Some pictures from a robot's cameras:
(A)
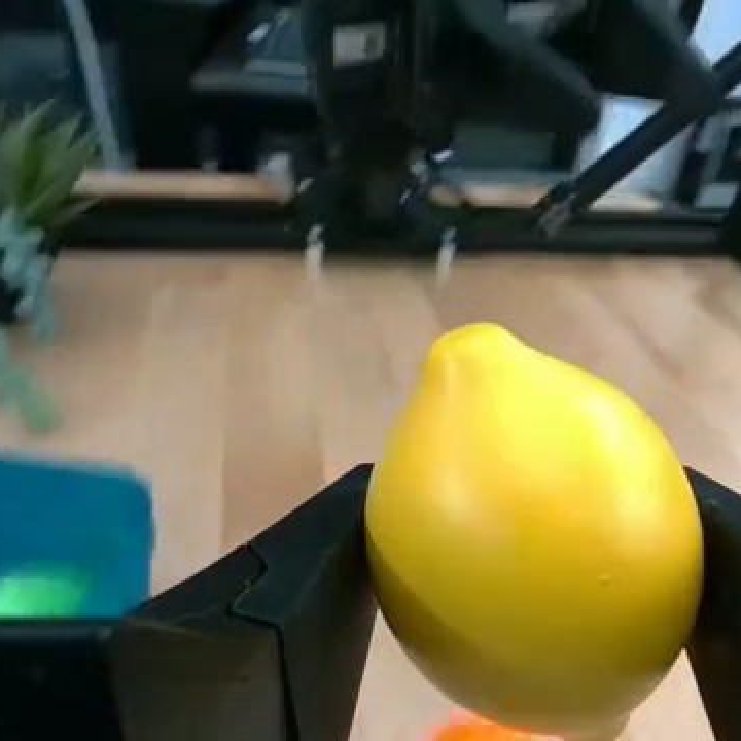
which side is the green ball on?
left

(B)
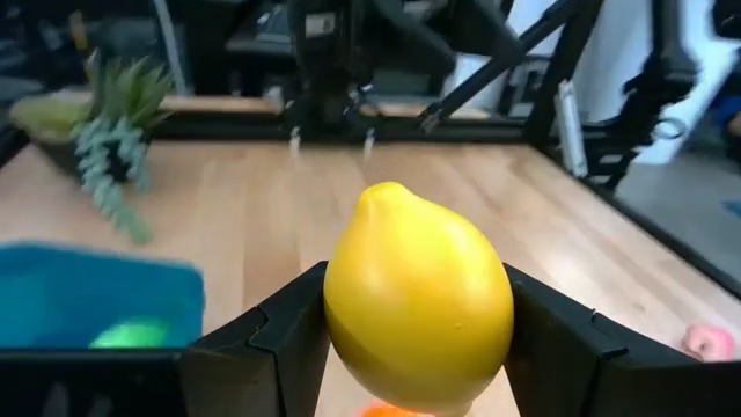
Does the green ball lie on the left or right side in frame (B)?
left

